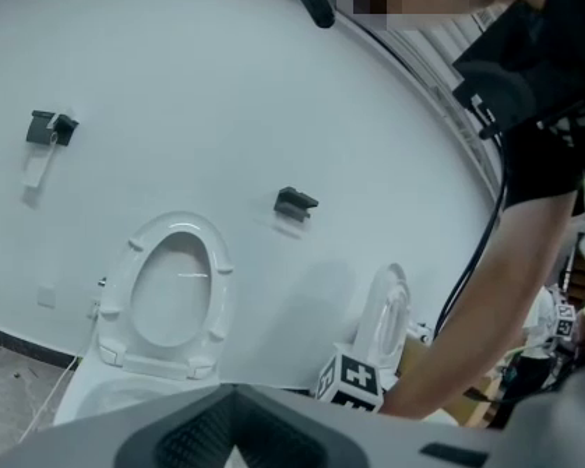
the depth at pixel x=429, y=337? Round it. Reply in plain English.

It's about 43 inches away.

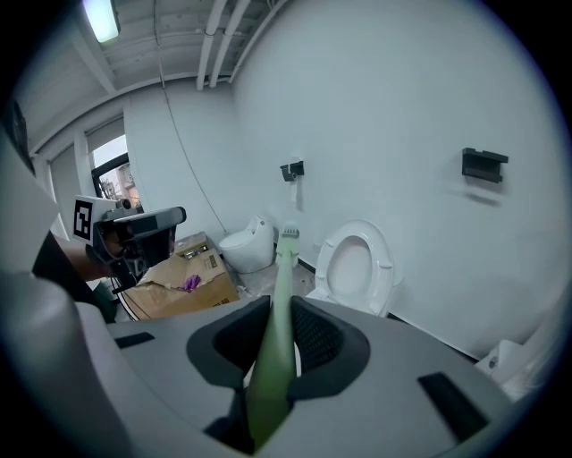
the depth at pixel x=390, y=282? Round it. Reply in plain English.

It's about 15 inches away.

